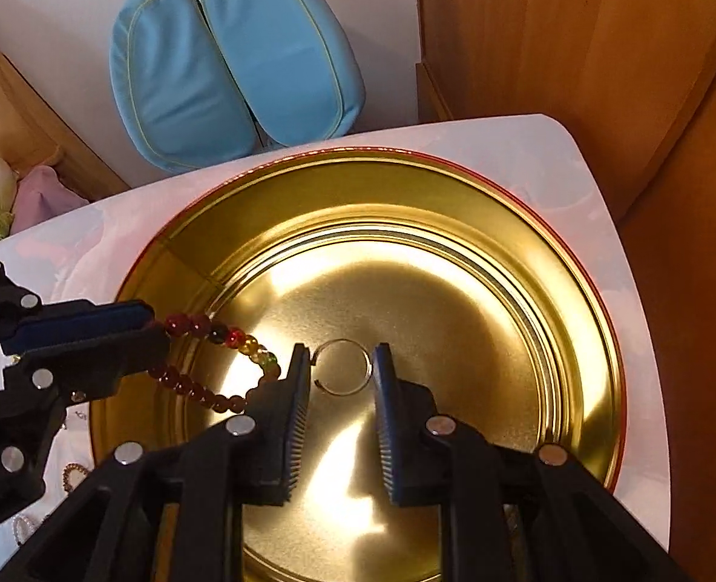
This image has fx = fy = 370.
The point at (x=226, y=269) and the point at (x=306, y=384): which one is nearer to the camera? point at (x=306, y=384)
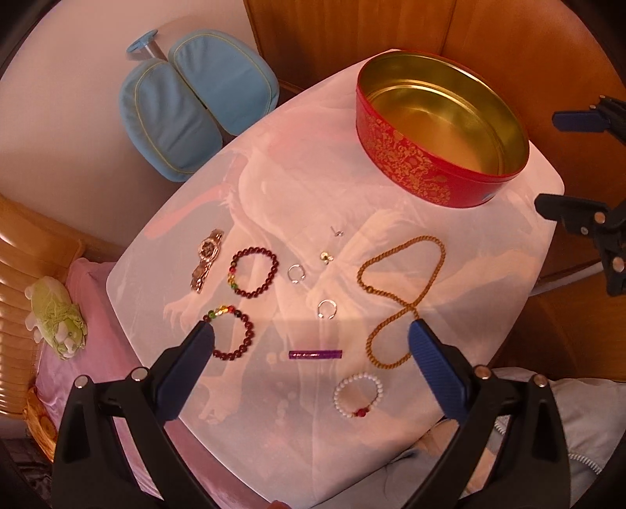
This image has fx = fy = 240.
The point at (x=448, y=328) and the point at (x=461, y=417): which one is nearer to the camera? point at (x=461, y=417)
